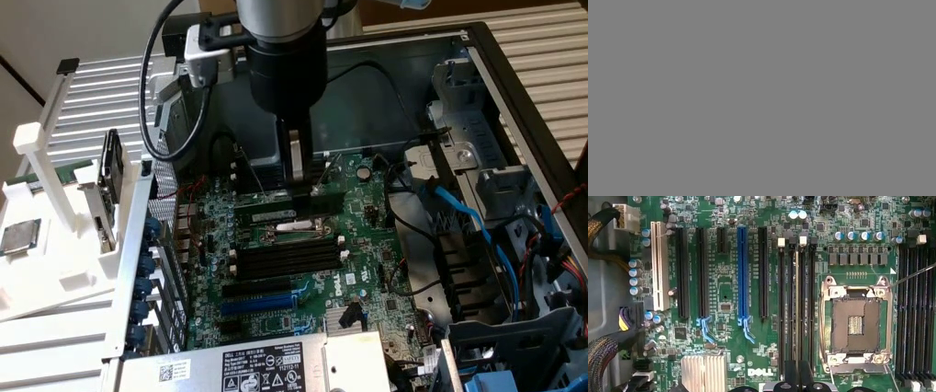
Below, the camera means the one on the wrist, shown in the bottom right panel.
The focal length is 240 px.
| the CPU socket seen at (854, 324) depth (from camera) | 24.7 cm |
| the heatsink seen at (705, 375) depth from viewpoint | 24.3 cm |
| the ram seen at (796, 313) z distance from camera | 24.0 cm |
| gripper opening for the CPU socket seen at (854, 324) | 7.8 cm |
